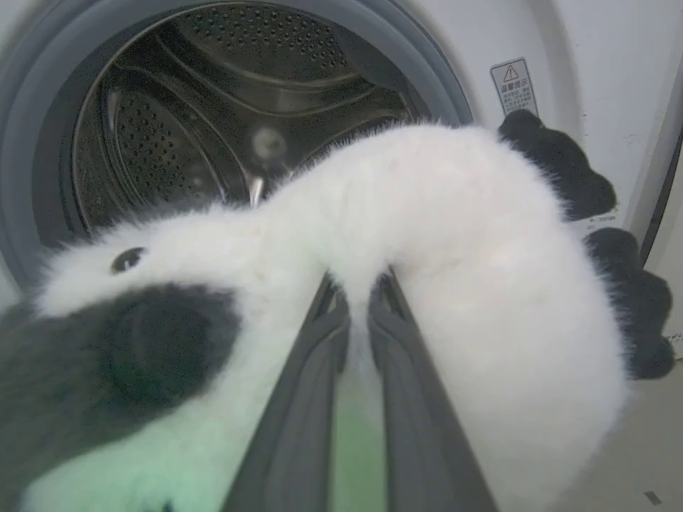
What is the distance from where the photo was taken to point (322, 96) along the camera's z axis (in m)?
0.604

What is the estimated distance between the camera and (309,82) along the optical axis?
23.31 inches

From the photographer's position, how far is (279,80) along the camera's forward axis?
23.23 inches

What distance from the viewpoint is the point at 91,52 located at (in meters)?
0.194

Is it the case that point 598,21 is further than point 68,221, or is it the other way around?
point 68,221

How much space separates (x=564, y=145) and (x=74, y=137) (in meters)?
0.313

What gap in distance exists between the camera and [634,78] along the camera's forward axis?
0.223 metres

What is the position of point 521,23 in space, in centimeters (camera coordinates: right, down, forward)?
(11.8, -15.3, 21.2)

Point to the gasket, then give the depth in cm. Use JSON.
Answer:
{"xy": [9, 157], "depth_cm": 20.6}

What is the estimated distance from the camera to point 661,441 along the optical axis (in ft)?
1.847

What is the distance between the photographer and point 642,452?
552 millimetres

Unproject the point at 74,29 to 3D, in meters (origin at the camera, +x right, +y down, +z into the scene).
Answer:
(-0.143, -0.121, 0.184)

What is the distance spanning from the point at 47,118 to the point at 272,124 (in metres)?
0.447

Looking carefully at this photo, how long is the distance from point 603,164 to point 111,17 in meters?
0.338

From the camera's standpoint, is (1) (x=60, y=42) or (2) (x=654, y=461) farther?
(2) (x=654, y=461)

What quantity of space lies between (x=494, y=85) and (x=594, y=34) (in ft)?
0.228

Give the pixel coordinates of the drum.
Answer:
(198, 105)

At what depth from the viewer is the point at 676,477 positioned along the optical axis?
1.663ft

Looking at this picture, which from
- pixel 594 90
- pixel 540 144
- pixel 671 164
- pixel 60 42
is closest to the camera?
pixel 540 144
